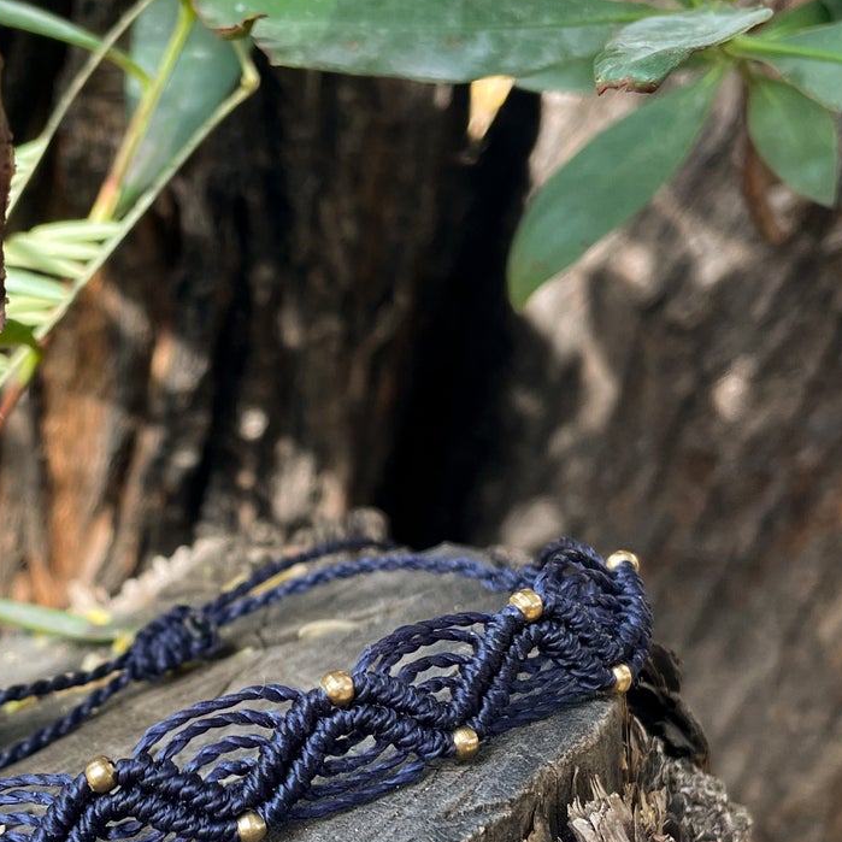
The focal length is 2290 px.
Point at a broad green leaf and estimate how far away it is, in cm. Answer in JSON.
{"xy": [412, 23], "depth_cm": 21.6}
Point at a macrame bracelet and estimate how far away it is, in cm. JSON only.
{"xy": [180, 766], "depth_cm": 21.1}
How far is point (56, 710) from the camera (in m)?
0.250
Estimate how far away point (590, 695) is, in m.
0.217
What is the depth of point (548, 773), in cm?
20.7
